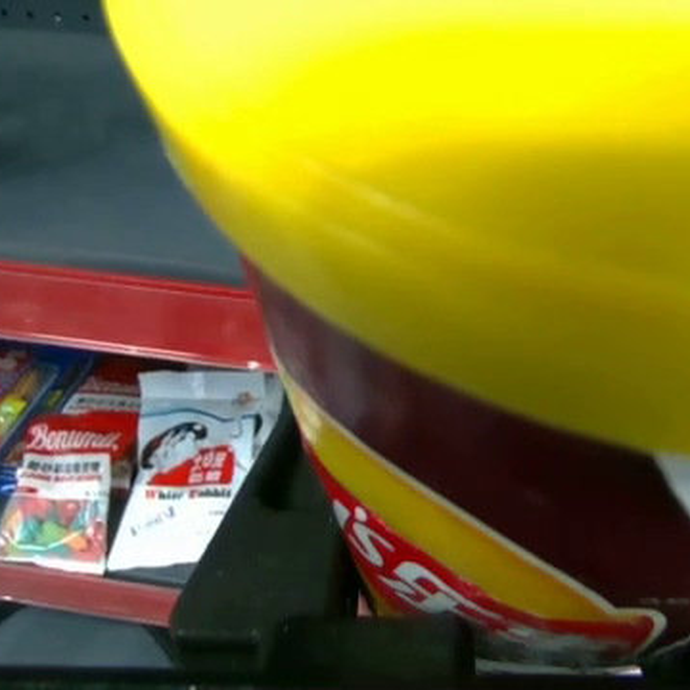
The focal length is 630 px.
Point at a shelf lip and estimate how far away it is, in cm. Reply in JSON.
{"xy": [110, 313], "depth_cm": 31.1}
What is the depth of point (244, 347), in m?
0.31
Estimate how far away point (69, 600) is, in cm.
64.5
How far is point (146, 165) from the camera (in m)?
0.38
